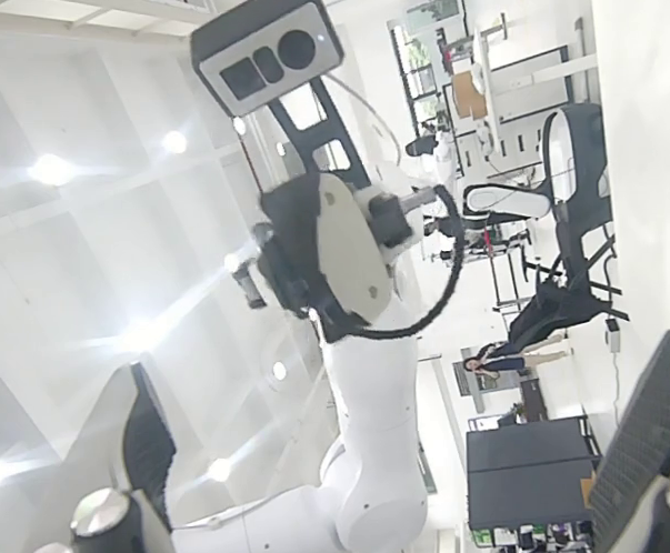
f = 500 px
> Tell me the distance from the viewpoint to point (153, 255).
1: 303 cm 2: 1119 cm 3: 2150 cm 4: 582 cm
4
> Would you say point (623, 443) or point (7, 322) is farther from the camera?
1: point (7, 322) 2: point (623, 443)
1
> In this picture, how far from the camera is point (137, 154)?
1: 2123 cm 2: 605 cm 3: 3975 cm 4: 1133 cm
2
> Could you estimate how far point (60, 6) is from the camera?
1: 268 cm 2: 541 cm 3: 1092 cm 4: 2206 cm
2
> How much distance separates the camera from point (177, 361)?
1: 2055 cm 2: 565 cm 3: 1336 cm 4: 869 cm
2
